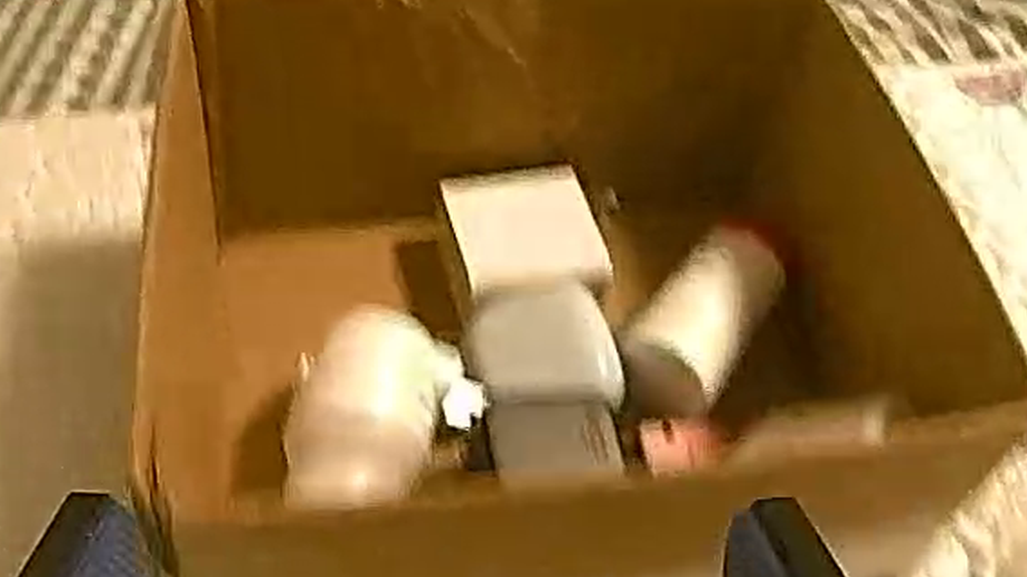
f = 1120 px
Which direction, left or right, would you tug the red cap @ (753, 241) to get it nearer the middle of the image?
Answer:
left
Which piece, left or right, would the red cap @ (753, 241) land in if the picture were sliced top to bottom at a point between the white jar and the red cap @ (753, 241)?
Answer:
right
